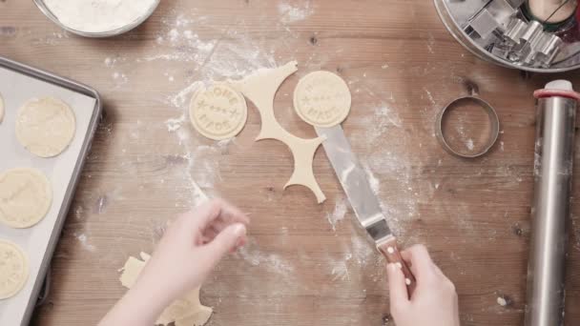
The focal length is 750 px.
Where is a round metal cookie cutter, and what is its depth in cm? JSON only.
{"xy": [491, 122], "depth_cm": 92.1}
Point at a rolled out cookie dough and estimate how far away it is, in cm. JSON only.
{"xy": [45, 126], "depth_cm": 88.0}
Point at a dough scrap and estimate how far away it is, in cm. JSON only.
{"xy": [274, 131], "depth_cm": 90.2}
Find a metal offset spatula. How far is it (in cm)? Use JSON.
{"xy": [362, 197], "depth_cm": 89.2}
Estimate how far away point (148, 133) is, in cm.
90.0
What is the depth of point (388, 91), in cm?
91.4
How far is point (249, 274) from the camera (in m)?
0.894
